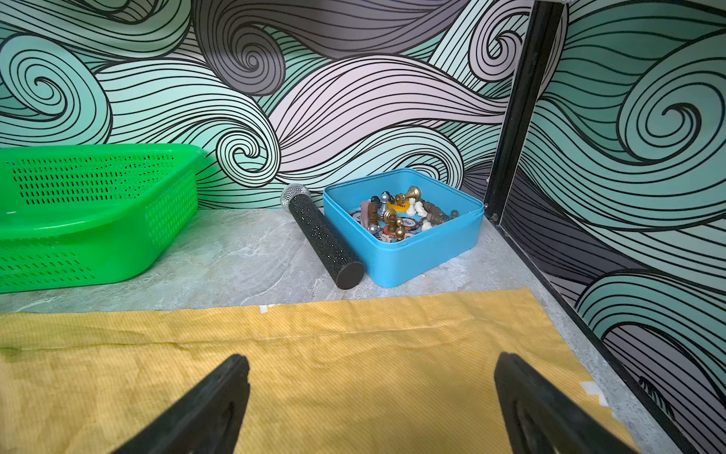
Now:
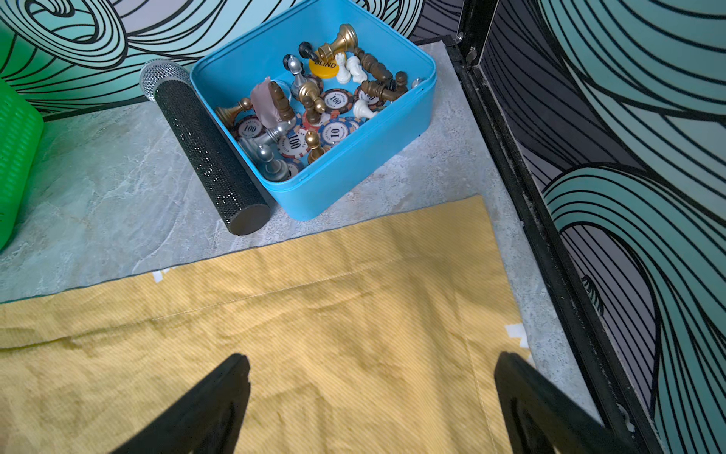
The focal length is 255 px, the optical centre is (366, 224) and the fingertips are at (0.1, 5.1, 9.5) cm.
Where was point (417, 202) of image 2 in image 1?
[477, 287]
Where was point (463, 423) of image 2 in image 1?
out of view
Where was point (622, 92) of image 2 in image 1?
[609, 224]
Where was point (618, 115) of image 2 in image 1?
[612, 237]
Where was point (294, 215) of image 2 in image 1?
[381, 281]
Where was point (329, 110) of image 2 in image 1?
[403, 226]
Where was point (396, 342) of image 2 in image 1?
[480, 386]
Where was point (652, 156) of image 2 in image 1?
[648, 258]
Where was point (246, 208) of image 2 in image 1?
[353, 263]
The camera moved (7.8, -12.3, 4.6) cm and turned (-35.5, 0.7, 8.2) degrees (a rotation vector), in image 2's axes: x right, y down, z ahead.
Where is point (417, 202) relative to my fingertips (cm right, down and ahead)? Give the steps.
Same point in image 1: (477, 287)
Lens distortion: small, but non-square pixels can throw off triangulation
Estimated depth ≈ 24.6 cm
Right of the camera = (x − centre x) × depth / focal length = (417 − 366) × 24.6 / 255 = 4.9 cm
Down from the camera = (y − centre y) × depth / focal length = (202 − 224) × 24.6 / 255 = -2.1 cm
Offset = (right, down, depth) − fingertips = (4.9, -2.1, 24.6) − (0.1, 5.1, 9.5) = (4.8, -7.2, 15.1) cm
Would closing now pinch that exact spot? no
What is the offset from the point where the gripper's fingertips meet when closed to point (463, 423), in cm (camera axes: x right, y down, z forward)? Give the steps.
Same point in image 1: out of view, so can't triangulate
Estimated depth ≈ 18.2 cm
Right of the camera ≈ 7.0 cm
Down from the camera ≈ 13.3 cm
Offset = (right, down, depth) − fingertips = (7.0, 13.3, 18.2) − (0.1, 5.1, 9.5) = (6.9, 8.2, 8.7) cm
Would closing now pinch that exact spot? no
